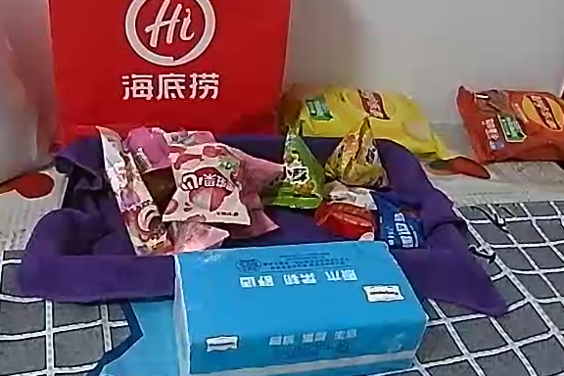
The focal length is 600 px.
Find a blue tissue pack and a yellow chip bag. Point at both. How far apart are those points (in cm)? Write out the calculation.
Blue tissue pack: at (291, 312), depth ≈ 36.9 cm
Yellow chip bag: at (312, 109), depth ≈ 64.5 cm
Offset in the image plane ≈ 20.1 cm
Depth offset = 64.5 - 36.9 = 27.6 cm
Total distance = √(offset in the image plane² + depth offset²) = √(20.1² + 27.6²) = 34.1 cm
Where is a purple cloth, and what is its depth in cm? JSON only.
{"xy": [78, 255], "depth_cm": 46.6}
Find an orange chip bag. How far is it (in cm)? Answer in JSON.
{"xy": [508, 121], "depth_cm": 70.1}
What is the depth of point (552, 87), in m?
0.779
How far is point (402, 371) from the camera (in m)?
0.409
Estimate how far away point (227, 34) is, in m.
0.544
